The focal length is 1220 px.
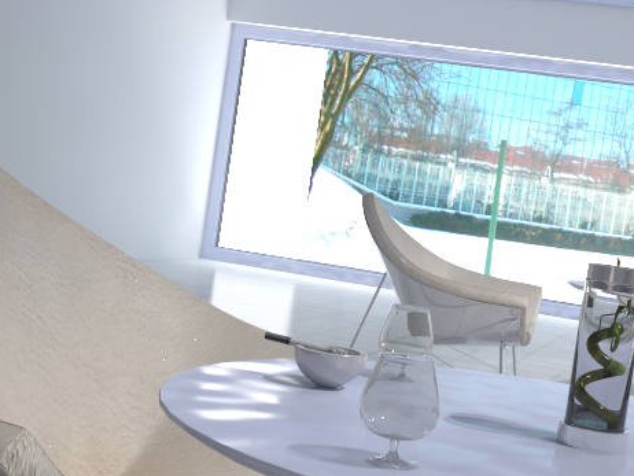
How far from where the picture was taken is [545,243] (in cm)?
1111

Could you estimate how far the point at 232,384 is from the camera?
51.5 inches

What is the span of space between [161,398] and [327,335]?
5099mm

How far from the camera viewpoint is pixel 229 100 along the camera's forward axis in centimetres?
1036

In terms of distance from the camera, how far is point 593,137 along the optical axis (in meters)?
11.0

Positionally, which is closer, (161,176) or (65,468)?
(65,468)

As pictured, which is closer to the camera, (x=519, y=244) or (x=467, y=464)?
(x=467, y=464)

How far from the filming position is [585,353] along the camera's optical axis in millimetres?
1207

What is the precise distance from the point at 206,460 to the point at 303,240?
32.6 ft

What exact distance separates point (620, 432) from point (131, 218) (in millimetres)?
8163

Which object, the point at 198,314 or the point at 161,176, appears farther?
the point at 161,176

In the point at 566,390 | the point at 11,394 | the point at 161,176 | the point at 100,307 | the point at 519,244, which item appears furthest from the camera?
the point at 519,244

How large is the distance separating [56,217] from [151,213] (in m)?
7.46

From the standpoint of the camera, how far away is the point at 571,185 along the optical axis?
36.2 ft

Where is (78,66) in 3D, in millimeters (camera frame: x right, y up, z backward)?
(-1555, 1128, -8192)

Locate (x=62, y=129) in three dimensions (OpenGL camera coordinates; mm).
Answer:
(-1645, 705, -8117)

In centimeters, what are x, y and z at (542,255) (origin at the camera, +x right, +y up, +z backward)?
(209, -17, -1112)

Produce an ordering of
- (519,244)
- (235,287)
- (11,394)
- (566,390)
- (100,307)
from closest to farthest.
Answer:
(566,390) < (11,394) < (100,307) < (235,287) < (519,244)

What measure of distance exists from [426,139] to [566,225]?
1.56m

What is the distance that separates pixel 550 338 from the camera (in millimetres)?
7696

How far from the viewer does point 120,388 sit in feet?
6.61

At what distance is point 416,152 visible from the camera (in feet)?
37.8

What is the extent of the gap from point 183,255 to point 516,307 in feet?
20.1
